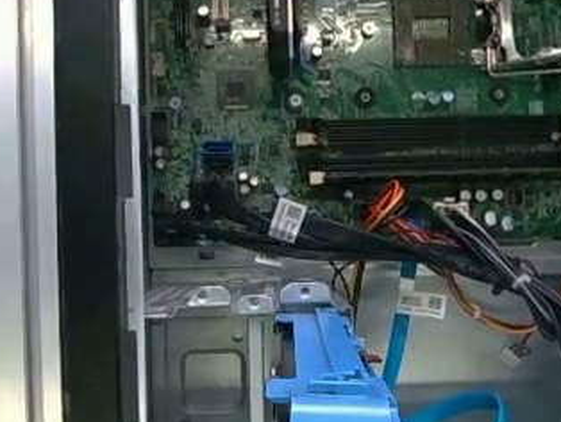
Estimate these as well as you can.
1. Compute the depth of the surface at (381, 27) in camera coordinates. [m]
0.396 m or so.
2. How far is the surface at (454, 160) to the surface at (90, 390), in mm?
Just about 235 mm.
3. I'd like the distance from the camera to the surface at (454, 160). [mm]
I'd say 385 mm.
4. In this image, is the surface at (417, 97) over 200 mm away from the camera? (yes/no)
Yes.
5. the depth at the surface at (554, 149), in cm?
It's 38.5 cm away.
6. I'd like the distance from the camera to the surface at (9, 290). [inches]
It's 16.1 in away.
